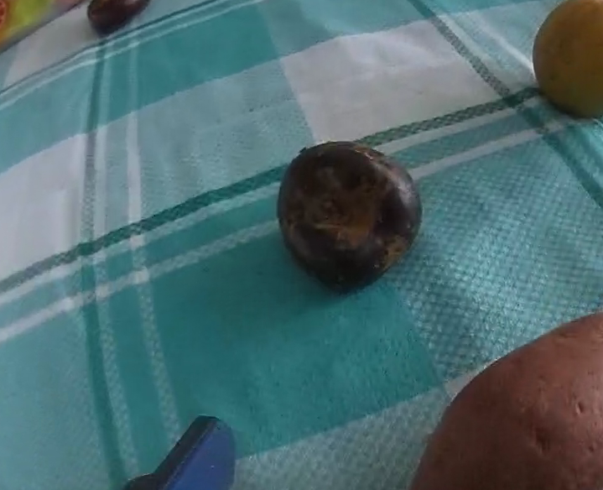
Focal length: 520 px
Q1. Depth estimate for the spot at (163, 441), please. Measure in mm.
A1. 139 millimetres

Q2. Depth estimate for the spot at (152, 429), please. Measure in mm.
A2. 142 millimetres

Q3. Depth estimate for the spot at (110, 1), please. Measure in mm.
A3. 294 millimetres

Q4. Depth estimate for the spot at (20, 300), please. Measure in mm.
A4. 184 millimetres

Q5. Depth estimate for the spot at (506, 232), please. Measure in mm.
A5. 158 millimetres

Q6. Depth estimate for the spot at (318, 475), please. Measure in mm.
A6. 126 millimetres

